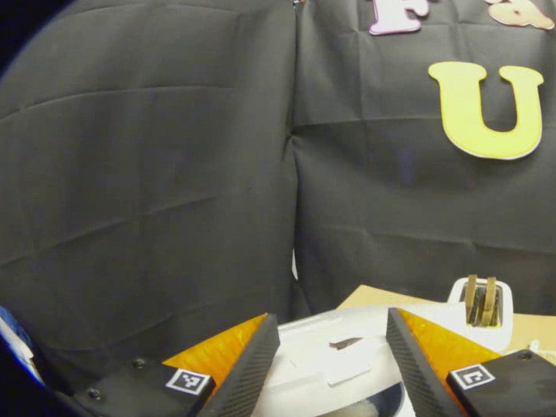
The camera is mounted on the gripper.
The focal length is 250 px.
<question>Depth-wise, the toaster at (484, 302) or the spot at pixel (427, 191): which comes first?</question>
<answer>The toaster at (484, 302), I think.</answer>
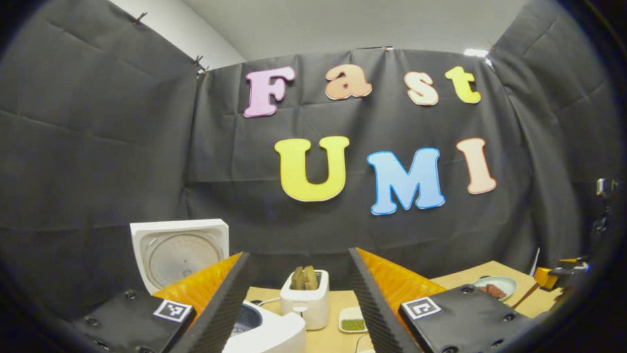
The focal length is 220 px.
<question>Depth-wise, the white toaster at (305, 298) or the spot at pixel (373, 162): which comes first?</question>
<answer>The white toaster at (305, 298), I think.</answer>
